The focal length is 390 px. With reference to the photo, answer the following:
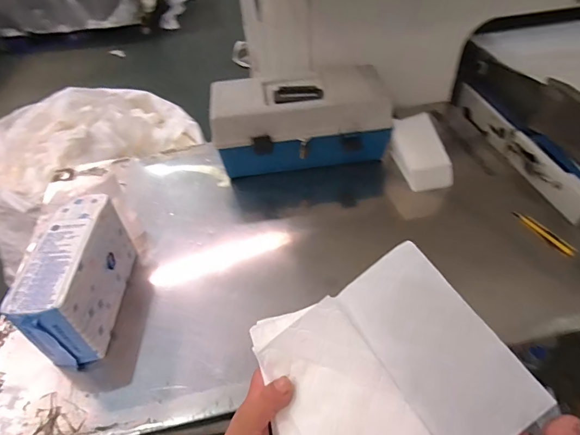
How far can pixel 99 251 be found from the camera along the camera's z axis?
0.651 metres

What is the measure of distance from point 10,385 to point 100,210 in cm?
33.1

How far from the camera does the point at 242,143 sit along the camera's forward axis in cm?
85.1

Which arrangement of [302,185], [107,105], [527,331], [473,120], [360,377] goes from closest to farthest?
[360,377] < [527,331] < [302,185] < [473,120] < [107,105]

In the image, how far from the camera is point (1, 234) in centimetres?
162.8

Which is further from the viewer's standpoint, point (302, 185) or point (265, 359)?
point (302, 185)

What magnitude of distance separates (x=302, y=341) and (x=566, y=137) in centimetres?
108.8

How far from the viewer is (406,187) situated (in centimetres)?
94.4

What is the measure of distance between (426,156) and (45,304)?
74.8 cm

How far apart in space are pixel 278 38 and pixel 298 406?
2.865 feet

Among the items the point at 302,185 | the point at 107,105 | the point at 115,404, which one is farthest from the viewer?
the point at 107,105

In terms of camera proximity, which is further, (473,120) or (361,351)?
(473,120)

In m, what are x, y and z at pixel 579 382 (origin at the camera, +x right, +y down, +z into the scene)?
(0.985, 0.562, 1.319)

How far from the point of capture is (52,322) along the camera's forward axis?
0.552 m

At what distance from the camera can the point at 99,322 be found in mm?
631

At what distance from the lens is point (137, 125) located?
1588 mm

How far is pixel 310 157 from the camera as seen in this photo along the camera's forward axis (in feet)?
2.956

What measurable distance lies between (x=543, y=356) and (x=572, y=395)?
9.51 inches

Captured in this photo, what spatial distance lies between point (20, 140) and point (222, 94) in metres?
1.085

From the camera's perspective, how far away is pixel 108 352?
0.663 m

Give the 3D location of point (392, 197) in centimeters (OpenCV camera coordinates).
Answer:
(25.3, -5.0, 95.7)

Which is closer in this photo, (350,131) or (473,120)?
(350,131)

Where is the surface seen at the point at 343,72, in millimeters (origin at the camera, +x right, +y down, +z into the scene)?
(127, -348, 930)
